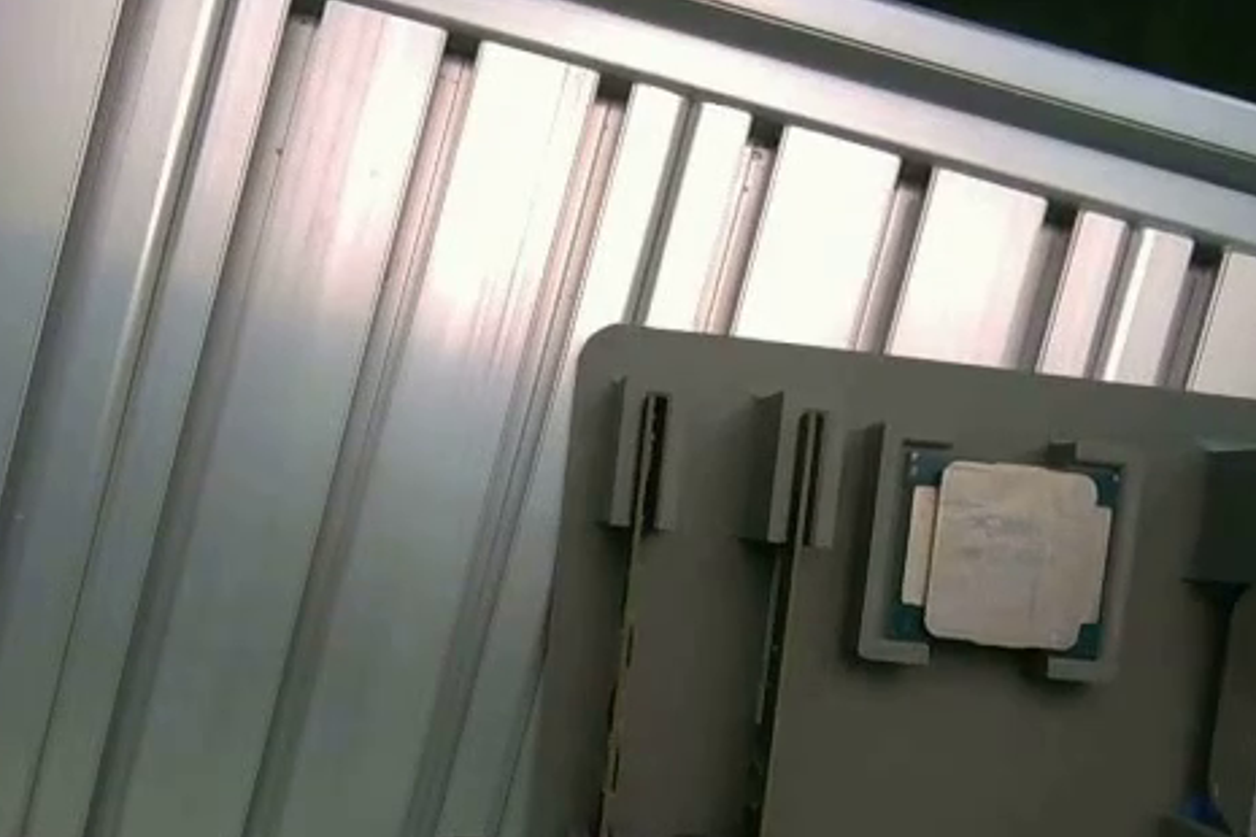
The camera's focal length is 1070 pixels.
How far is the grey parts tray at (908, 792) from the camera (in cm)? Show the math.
Physical span ≈ 16.9 cm
Opposite edges: (550, 656), (1207, 733)
Apparent span = √((1207 − 550)² + (733 − 656)²) = 661 px
Distance from the camera = focal length × physical span / apparent span = 1070 × 16.9 / 661 = 27.4 cm
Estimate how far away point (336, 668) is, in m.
0.269
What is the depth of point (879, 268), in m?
0.271
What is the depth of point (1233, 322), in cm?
27.4
